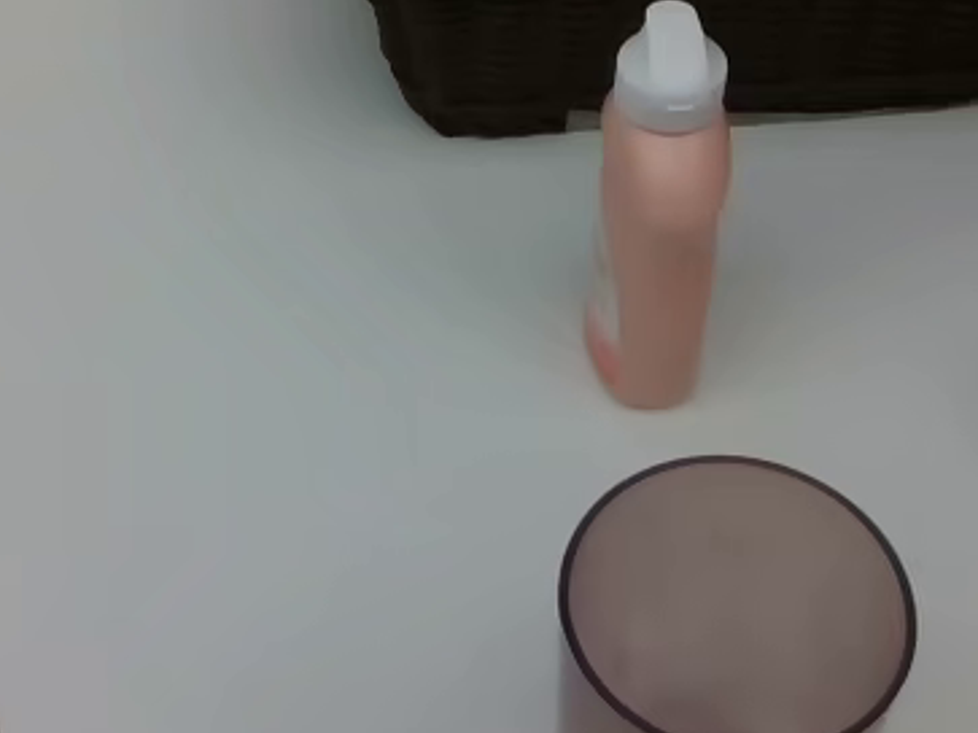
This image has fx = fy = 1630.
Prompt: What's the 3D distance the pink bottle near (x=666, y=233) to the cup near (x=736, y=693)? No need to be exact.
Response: Looks like 0.12 m.

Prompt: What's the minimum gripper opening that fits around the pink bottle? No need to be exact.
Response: Around 0.03 m, I'd say.

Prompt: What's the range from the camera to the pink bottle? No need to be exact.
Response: It's about 0.42 m away.

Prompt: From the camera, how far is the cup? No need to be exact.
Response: About 0.39 m from the camera.

